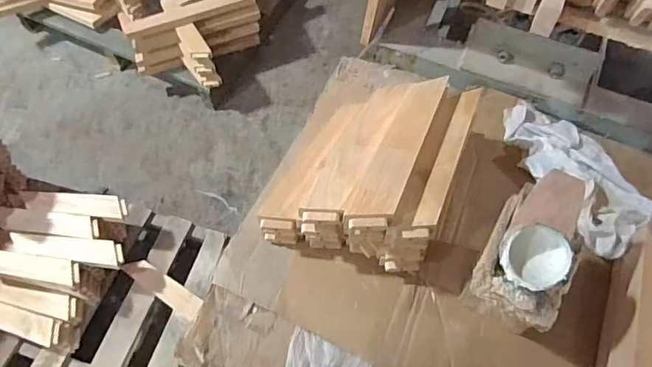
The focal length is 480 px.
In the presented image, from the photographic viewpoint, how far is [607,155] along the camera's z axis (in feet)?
2.976

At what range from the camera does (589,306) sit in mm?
767

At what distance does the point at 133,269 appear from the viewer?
1373mm

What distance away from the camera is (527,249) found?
2.088 ft

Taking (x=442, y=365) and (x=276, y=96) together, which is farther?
(x=276, y=96)

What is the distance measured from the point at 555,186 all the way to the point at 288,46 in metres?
1.414

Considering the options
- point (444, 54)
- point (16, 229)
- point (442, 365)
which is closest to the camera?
point (442, 365)

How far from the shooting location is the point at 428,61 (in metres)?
0.966

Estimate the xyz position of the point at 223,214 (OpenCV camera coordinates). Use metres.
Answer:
(-0.340, 0.101, 1.602)

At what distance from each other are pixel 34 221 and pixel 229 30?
0.821 meters

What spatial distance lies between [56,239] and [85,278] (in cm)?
13.1

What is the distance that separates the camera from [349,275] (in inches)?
31.61

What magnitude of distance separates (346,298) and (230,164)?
39.32 inches

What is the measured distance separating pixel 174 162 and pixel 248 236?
965mm

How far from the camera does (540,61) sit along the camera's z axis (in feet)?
3.071

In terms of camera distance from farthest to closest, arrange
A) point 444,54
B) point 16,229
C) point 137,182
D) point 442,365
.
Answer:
point 137,182, point 16,229, point 444,54, point 442,365

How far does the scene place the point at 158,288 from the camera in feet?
4.494

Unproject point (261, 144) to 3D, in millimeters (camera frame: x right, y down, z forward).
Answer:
(-228, -139, 1710)

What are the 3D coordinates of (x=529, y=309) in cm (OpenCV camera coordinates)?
(26.4, 16.3, 62.8)

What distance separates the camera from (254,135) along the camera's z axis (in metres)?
1.714

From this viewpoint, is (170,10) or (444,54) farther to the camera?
(170,10)

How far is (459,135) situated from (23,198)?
1175mm
